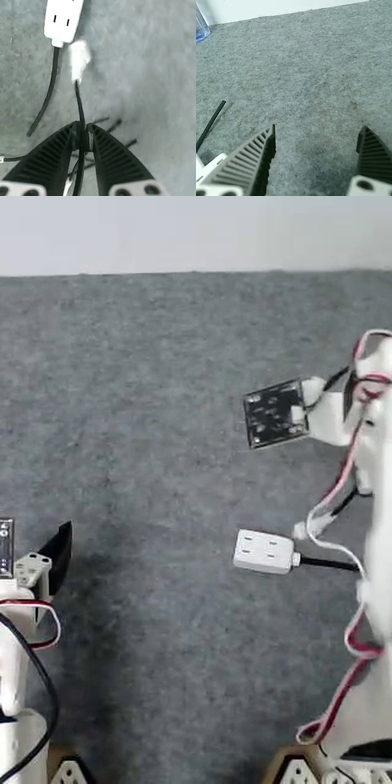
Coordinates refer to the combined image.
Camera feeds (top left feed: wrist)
Q1. depth check: point (69,8) vs point (161,97), which is farther
A1. The farther one is point (161,97).

Q2. What is the depth value of point (156,184)?
A2. About 7.6 cm.

Q3. In this picture, how far from the camera is point (161,146)?
A3. Depth: 29.1 cm.

Q4. How far apart are point (69,8) and point (156,184) in real space, point to point?
A4. Straight line: 16.6 cm.

Q5. depth of point (2,145)
A5. It's about 25.1 cm away.

Q6. How far does point (42,61) lie from the point of view of this shot?
A6. Approximately 20.7 cm.

Q7. Where along the depth axis is point (86,114), counting from the camera?
A7. About 24.6 cm.

